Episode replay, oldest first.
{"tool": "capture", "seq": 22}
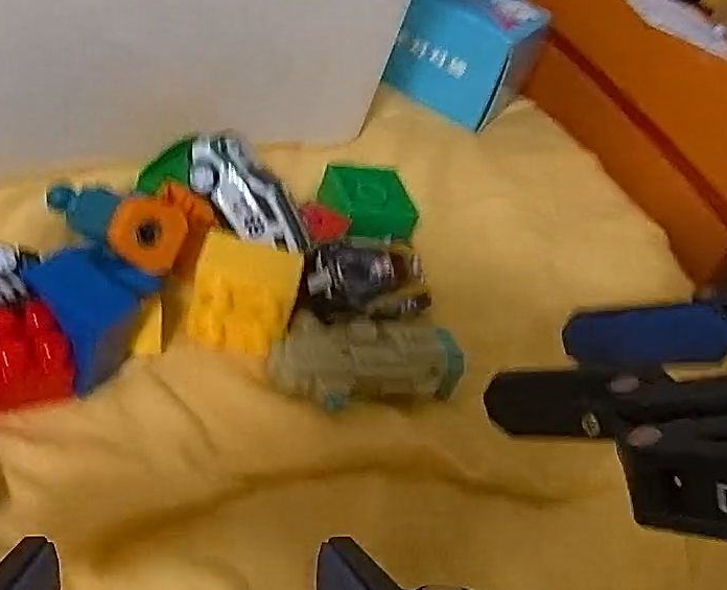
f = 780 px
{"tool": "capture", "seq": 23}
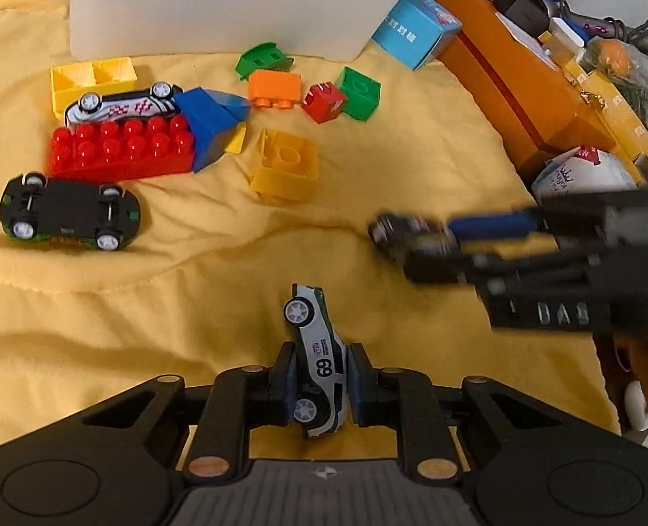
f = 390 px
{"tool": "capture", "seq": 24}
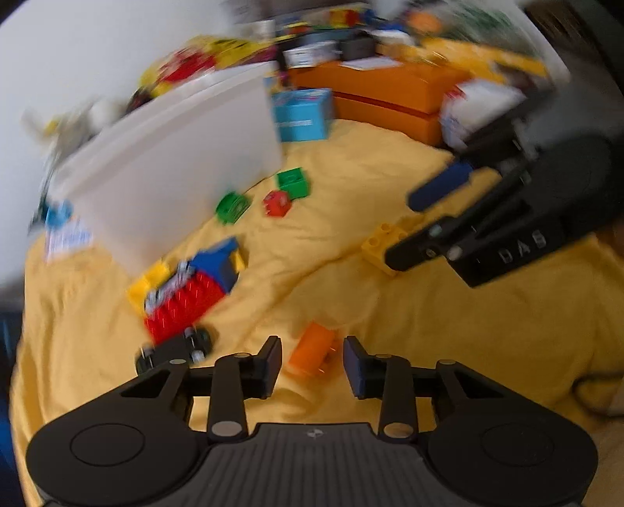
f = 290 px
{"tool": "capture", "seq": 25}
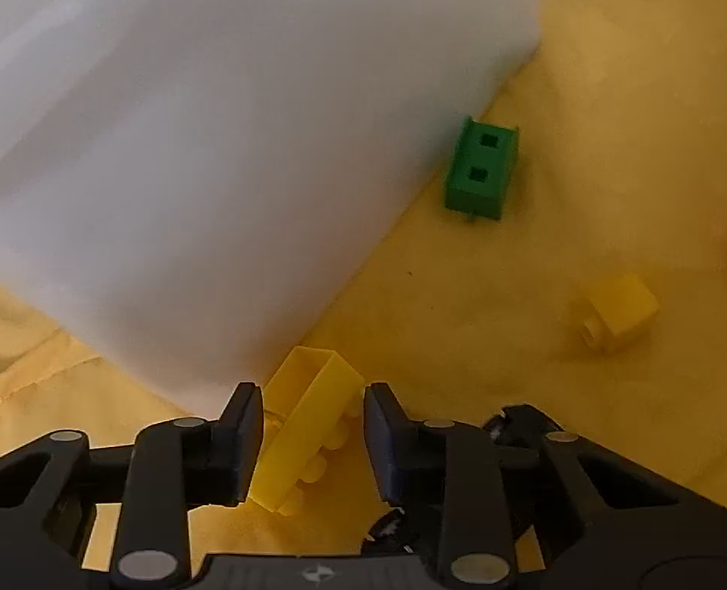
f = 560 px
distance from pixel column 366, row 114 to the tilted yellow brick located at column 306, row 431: 9.4 cm
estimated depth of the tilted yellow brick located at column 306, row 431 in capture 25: 15.8 cm
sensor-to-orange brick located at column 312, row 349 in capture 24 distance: 18.1 cm
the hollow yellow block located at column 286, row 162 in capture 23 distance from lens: 19.5 cm
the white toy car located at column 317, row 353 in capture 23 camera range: 14.3 cm
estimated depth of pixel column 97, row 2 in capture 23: 15.6 cm
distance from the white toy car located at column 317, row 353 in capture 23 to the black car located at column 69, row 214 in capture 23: 11.9 cm
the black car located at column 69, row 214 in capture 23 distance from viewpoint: 13.6 cm
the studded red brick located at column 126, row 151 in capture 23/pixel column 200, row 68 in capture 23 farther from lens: pixel column 200, row 68 in capture 23
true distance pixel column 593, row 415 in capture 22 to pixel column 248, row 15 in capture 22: 19.4 cm
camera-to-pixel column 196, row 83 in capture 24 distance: 34.3 cm
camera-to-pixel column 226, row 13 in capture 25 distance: 9.7 cm
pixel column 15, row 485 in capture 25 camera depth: 7.8 cm
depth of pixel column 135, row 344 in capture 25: 13.2 cm
